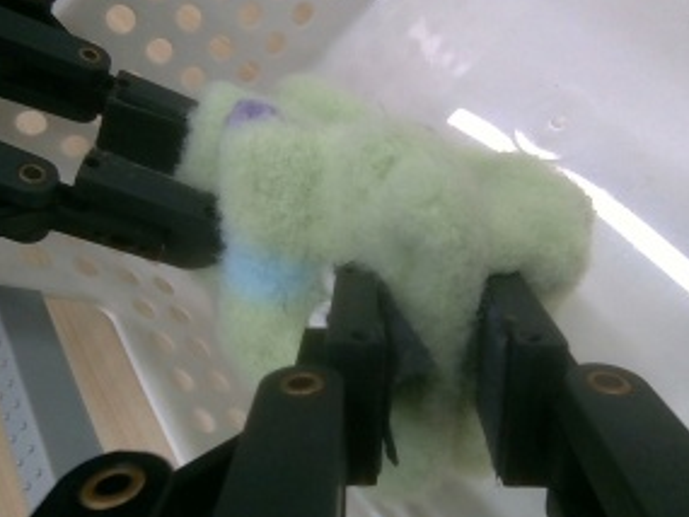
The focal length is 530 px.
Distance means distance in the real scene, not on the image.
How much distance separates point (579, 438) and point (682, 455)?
11 millimetres

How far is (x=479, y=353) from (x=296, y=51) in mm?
167

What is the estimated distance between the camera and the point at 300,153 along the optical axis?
0.315 feet

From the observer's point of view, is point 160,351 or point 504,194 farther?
point 160,351

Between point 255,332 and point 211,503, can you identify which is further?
point 255,332

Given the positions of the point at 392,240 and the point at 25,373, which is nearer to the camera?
the point at 392,240

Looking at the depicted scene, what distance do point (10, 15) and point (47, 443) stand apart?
0.335ft

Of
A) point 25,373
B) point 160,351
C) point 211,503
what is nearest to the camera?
point 211,503

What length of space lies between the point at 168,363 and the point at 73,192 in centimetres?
10.8

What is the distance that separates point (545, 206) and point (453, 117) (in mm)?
103

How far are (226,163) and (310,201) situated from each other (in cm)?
1.8

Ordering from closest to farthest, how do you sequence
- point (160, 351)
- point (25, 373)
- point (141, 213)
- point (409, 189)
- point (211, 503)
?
point (211, 503), point (409, 189), point (141, 213), point (25, 373), point (160, 351)

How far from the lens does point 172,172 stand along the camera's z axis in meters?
0.149

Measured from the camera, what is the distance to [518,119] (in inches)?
6.80

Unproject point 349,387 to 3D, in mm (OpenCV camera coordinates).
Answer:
(1, 18, 75)

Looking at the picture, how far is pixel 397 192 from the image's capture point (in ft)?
0.283

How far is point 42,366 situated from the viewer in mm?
130

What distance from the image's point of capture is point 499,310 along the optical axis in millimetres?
80

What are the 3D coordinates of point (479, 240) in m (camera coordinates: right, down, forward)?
(0.022, -0.003, 0.085)

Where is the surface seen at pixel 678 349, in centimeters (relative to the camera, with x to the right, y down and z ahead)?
(8.9, 2.4, 13.4)

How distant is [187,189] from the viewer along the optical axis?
0.371 ft

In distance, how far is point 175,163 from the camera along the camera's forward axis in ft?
0.475

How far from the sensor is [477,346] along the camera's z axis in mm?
88
